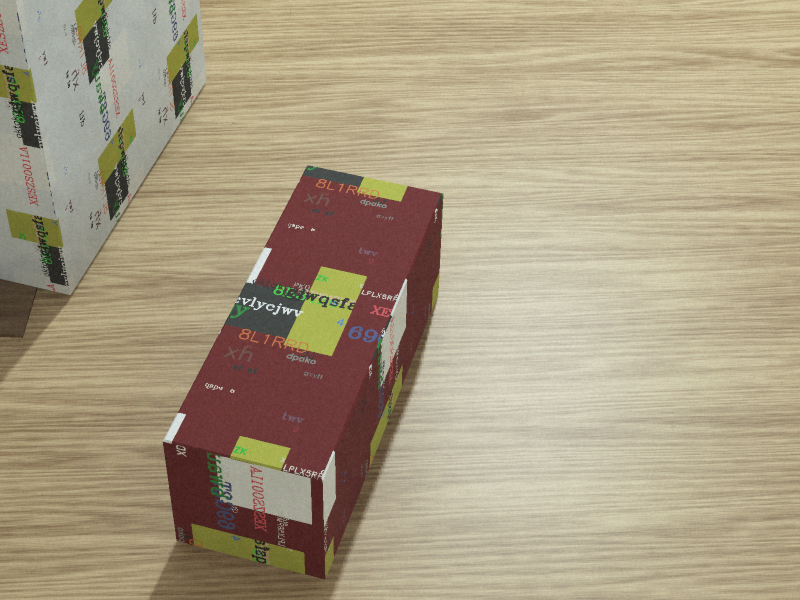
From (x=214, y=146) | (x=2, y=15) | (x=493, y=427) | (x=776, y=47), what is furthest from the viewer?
(x=776, y=47)

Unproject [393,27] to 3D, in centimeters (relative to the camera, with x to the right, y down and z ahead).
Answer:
(-0.4, -17.7, 101.5)

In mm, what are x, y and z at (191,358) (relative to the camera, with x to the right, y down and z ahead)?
(-108, 30, 807)

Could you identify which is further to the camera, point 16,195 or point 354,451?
point 16,195

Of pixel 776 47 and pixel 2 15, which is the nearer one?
pixel 2 15

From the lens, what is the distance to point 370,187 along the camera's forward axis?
792mm

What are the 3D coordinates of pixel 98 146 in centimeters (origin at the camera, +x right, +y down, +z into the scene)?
(-15.9, -8.1, 82.7)

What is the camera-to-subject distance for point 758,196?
904 mm

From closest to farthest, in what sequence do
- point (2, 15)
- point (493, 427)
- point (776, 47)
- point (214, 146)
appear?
point (2, 15) → point (493, 427) → point (214, 146) → point (776, 47)

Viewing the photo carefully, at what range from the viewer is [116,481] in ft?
2.461

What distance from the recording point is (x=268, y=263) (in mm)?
752

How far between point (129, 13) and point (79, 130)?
0.074 meters

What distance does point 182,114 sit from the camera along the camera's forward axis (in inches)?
36.98

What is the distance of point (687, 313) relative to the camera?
0.837 metres

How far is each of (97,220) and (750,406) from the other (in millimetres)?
359

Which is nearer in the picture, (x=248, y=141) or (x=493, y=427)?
(x=493, y=427)

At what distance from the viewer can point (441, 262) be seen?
861 mm

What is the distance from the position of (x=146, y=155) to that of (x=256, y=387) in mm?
249

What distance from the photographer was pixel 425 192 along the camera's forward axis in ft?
2.593

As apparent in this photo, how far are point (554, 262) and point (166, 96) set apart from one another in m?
0.245

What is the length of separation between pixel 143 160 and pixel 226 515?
0.891 ft

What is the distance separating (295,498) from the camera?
2.214 ft

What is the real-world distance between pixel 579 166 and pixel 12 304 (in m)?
0.334
